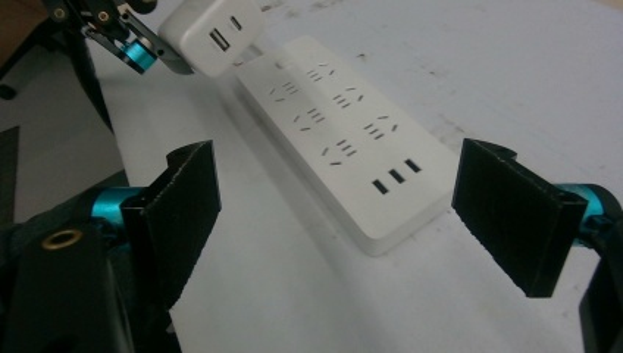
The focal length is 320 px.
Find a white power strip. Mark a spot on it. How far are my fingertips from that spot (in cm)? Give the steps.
Where the fingertips would meet: at (336, 194), depth ~ 11.2 cm
White power strip: at (379, 168), depth ~ 21.9 cm
Ahead = object depth - fingertip depth = 21.9 - 11.2 = 10.7 cm
Right of the fingertips ~ 3.8 cm
Down from the fingertips ~ -1.2 cm
Total distance = sqrt(ahead**2 + right**2 + down**2) = sqrt(10.7**2 + 3.8**2 + (-1.2)**2) = 11.4 cm
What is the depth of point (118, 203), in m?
0.079
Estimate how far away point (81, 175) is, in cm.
116.1
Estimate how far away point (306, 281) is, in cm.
21.2
